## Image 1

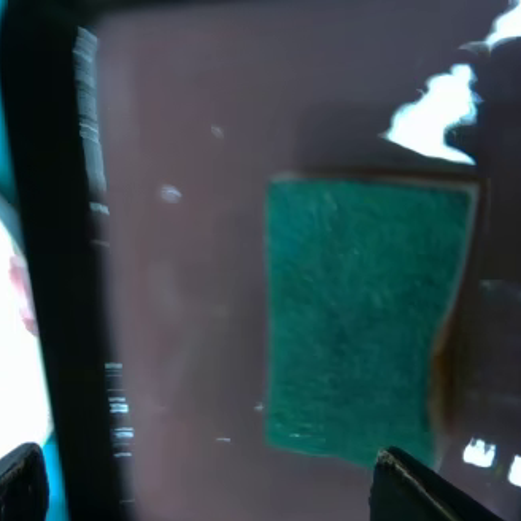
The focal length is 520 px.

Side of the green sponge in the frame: right.
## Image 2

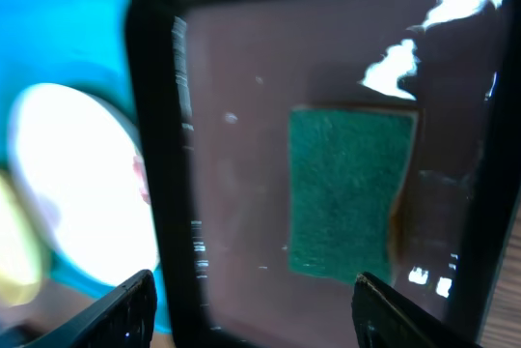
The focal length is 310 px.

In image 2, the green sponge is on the right.
